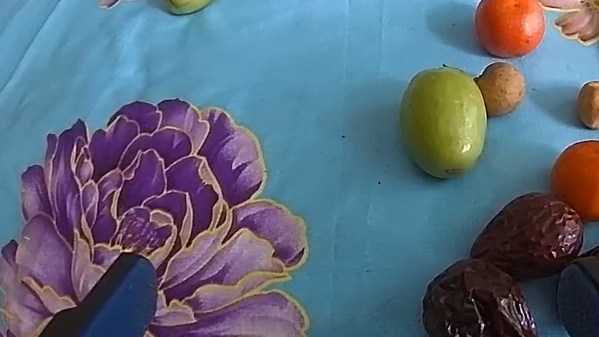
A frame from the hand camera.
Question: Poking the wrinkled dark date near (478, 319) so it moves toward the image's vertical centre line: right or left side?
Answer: right

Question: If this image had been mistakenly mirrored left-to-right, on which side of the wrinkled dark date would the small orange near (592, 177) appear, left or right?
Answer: left

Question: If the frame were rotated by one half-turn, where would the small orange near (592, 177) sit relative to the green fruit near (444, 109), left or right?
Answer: left

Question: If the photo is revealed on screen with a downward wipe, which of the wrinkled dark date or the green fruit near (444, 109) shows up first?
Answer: the green fruit

